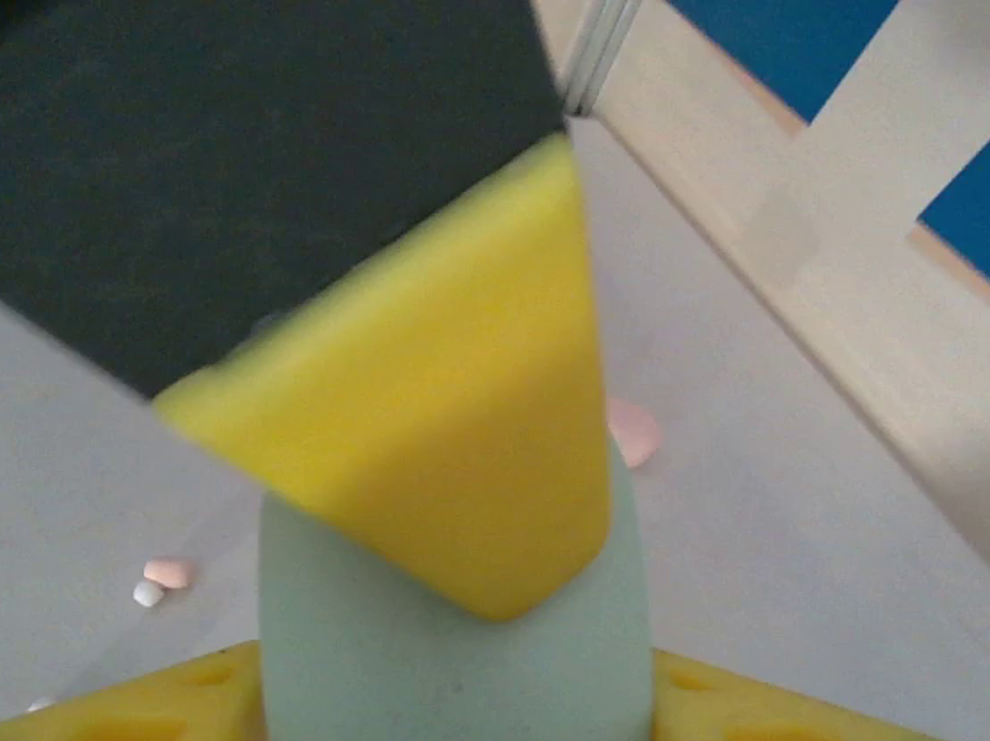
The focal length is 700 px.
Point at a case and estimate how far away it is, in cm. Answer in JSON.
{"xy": [452, 713], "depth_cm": 7.8}
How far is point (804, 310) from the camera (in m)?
0.612
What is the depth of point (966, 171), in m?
0.493
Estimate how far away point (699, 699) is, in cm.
7.3
